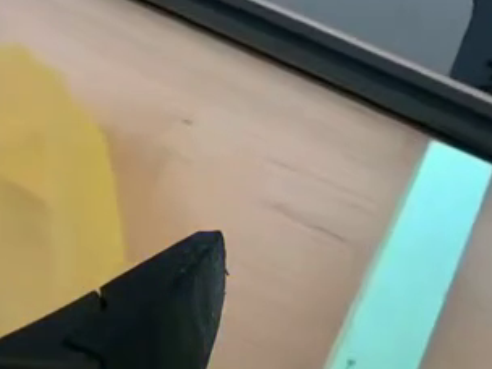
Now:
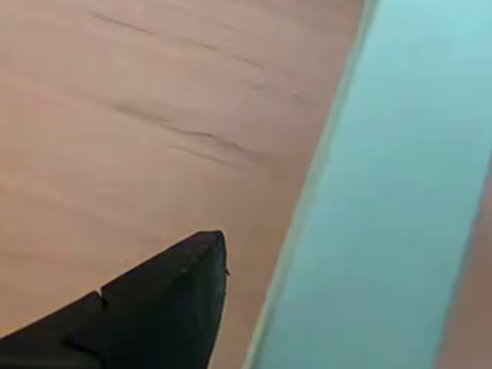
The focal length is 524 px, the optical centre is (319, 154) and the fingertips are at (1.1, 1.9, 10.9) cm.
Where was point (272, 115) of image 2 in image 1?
[357, 220]
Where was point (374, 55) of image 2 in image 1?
[414, 195]
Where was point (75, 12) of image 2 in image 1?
[259, 156]
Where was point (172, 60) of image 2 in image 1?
[306, 185]
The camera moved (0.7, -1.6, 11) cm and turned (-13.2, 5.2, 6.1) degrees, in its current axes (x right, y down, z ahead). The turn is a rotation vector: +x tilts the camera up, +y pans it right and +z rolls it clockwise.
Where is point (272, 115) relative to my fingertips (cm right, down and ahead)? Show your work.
In image 1: (357, 220)
Lens distortion: small
Corrected for the turn = (357, 220) rotated by (13.2, -5.2, -6.1) degrees = (310, 97)
Shift in x = 310 − 272 = 38 px
Pixels from centre = 310 − 319 = -9 px
Depth = (focal length × move right − pixels from centre × move ahead) ÷ shift = (524 × 0.7 − (-9) × 11) ÷ 38 = (366.8 − (-99)) ÷ 38 = 465.8 ÷ 38 = 12.3 cm
Right of the camera = (x − centre x) × depth ÷ focal length = (272 − 319) × 12.3 ÷ 524 = -1.1 cm
Down from the camera = (y − centre y) × depth ÷ focal length = (115 − 154) × 12.3 ÷ 524 = -0.9 cm
From the fingertips = (right, down, depth) − fingertips = (-1.1, -0.9, 12.3) − (1.1, 1.9, 10.9) = (-2.2, -2.8, 1.4) cm
Is that point where the fingertips would close? no
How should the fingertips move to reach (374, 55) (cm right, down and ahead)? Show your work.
In image 1: (414, 195)
Lens distortion: small, but there's too little parallax to triangulate reliably
Depth by eye ≈ 9.1 cm
Right of the camera = (x − centre x) × depth ÷ focal length = (374 − 319) × 9.1 ÷ 524 = 1.0 cm
Down from the camera = (y − centre y) × depth ÷ focal length = (55 − 154) × 9.1 ÷ 524 = -1.7 cm
From the fingertips = (right, down, depth) − fingertips = (1.0, -1.7, 9.1) − (1.1, 1.9, 10.9) = (-0.1, -3.6, -1.8) cm
Is that point where the fingertips would close? no
